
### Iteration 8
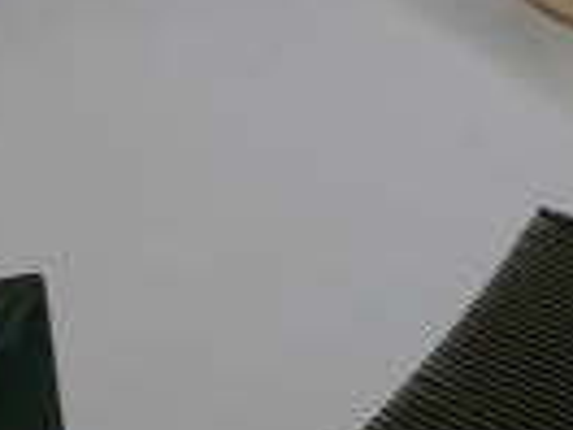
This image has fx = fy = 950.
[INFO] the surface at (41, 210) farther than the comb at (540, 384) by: 62 mm

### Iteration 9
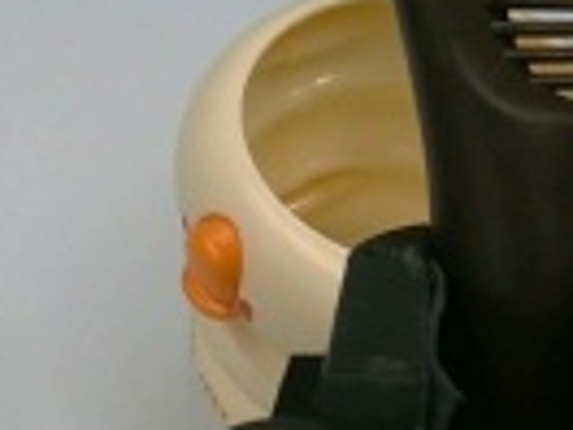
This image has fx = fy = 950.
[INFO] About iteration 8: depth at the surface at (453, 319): 227 mm

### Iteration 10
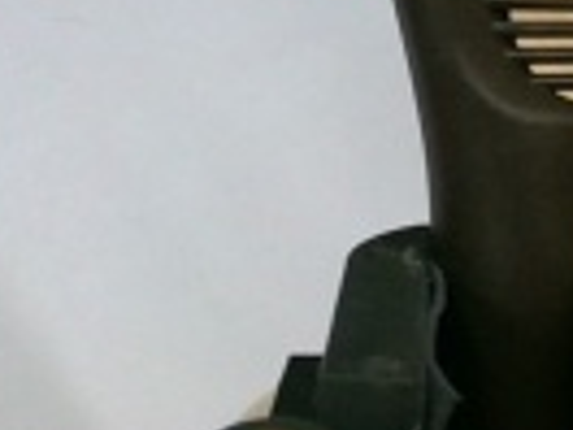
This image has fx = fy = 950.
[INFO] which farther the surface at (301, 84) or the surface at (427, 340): the surface at (301, 84)
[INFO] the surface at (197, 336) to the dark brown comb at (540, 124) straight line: 179 mm
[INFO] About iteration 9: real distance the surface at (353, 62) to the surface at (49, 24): 152 mm
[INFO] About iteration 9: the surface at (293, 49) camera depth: 219 mm
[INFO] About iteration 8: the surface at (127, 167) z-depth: 278 mm
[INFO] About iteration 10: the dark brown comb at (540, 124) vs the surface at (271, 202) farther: the surface at (271, 202)
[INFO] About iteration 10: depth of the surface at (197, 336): 255 mm
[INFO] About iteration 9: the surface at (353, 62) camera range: 236 mm
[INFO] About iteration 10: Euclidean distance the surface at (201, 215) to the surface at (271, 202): 21 mm
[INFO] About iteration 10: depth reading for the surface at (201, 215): 284 mm
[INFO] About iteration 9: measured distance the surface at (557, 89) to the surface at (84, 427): 196 mm
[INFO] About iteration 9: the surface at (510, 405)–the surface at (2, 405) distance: 195 mm
